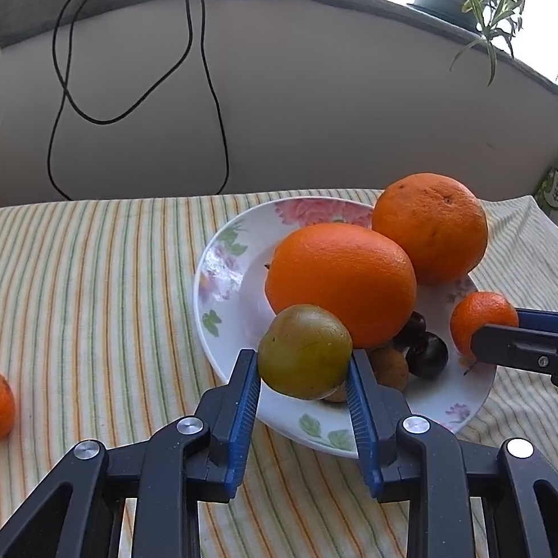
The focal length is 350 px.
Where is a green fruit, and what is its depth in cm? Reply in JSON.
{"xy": [305, 349], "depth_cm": 9.7}
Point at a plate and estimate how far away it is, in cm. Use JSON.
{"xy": [232, 311], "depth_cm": 17.1}
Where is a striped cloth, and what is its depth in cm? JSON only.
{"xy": [72, 298], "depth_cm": 17.4}
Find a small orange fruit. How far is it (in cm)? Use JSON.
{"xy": [481, 309], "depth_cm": 15.6}
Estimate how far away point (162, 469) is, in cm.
5.8
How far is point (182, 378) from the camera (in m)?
0.161
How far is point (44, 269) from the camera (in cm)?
18.0
